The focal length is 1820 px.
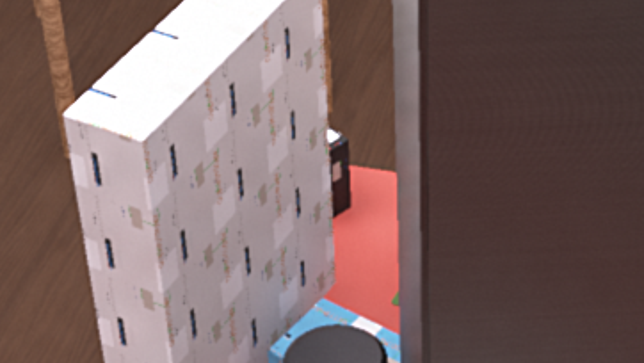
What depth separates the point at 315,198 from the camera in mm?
1288

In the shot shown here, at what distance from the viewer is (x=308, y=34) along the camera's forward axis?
120.0 cm

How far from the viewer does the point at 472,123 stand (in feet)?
2.490

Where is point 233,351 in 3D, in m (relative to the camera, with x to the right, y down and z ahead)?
(-0.060, 0.116, 1.241)

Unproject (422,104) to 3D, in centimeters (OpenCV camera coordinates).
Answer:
(4.2, -3.2, 75.8)

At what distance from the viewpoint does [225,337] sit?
122.2 cm

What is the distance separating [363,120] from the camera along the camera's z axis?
9.007 feet

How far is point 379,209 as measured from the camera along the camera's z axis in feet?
4.687

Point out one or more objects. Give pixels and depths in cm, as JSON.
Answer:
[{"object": "box", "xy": [207, 194], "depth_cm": 113.9}]

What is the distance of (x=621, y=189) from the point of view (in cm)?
78.4

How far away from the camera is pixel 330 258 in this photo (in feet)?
4.403
